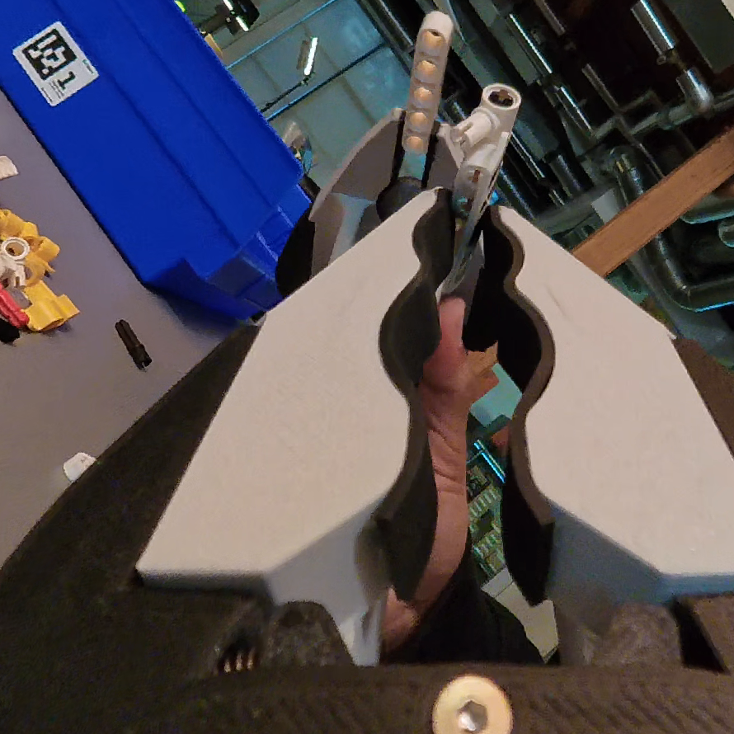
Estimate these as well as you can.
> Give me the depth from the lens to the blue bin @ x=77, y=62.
14.6 inches
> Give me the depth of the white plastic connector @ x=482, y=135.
5.3 inches
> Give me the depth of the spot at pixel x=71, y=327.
9.9 inches
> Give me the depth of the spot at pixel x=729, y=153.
110.0 inches
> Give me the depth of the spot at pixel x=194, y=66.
14.1 inches
